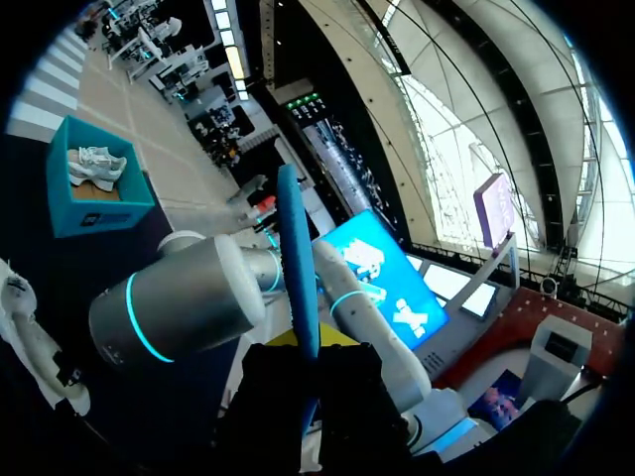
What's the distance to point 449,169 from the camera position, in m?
4.757 m, roughly.
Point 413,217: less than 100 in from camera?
No.
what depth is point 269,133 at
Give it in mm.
It's 6873 mm away.
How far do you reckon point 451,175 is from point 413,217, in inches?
It's about 83.1 in.
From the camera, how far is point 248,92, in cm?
Roughly 616.8 cm from the viewpoint.
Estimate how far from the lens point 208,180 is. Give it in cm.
I'd say 476.1 cm.
